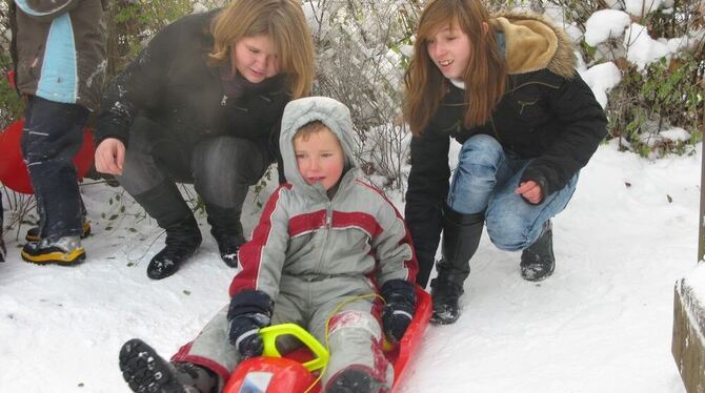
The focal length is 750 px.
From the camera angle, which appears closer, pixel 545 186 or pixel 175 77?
pixel 545 186

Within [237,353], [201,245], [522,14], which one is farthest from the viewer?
[201,245]

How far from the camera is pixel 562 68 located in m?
2.40

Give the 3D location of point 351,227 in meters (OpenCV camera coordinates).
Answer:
(0.00, 0.09, 2.27)

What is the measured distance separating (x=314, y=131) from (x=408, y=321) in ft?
2.05

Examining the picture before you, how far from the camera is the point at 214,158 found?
2805 millimetres

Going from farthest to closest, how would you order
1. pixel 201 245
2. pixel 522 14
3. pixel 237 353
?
pixel 201 245, pixel 522 14, pixel 237 353

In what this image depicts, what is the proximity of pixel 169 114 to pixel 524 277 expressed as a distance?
1.52 metres

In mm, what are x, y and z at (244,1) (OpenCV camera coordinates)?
(-376, -681, 2605)

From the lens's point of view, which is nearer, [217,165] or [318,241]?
[318,241]

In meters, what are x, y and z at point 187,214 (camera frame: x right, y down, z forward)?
(-0.66, 0.07, 2.99)

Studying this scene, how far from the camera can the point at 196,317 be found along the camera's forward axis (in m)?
2.57

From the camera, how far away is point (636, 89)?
11.5 ft

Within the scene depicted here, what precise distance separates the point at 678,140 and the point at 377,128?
55.4 inches

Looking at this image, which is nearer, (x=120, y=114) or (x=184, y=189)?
(x=120, y=114)

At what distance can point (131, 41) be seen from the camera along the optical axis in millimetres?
3432

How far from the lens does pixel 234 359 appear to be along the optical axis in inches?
78.7

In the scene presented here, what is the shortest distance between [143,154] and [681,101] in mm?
2452

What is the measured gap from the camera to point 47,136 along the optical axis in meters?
2.77

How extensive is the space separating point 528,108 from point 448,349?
0.84 metres

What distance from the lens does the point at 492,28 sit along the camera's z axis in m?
2.42

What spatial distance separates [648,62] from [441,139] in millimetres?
1264

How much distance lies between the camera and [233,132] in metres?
2.90
